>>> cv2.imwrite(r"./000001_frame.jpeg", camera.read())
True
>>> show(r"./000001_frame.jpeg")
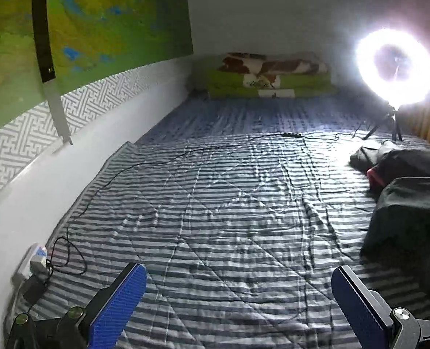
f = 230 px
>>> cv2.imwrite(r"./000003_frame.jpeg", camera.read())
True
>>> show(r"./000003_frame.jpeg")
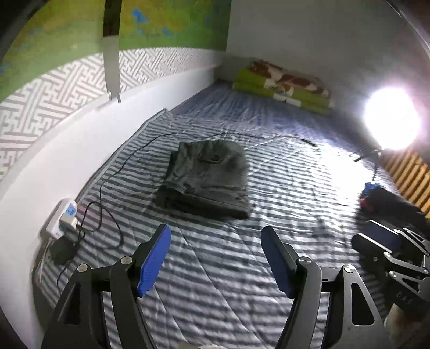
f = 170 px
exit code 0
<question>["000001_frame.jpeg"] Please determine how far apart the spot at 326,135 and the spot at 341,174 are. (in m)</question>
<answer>About 0.270 m</answer>
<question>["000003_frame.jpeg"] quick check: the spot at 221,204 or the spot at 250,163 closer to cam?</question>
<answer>The spot at 221,204</answer>
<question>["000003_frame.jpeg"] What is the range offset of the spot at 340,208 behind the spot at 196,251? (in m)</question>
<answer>About 0.091 m</answer>
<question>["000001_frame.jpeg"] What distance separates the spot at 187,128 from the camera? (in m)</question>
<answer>About 1.063 m</answer>
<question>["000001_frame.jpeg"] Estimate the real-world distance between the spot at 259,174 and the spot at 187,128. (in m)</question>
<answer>About 0.563 m</answer>
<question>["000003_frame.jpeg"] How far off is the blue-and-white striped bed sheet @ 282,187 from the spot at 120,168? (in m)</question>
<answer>About 0.539 m</answer>
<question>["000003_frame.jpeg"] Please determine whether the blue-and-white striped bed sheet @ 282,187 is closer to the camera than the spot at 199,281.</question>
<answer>No</answer>
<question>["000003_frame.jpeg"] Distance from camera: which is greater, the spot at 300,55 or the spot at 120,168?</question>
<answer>The spot at 300,55</answer>
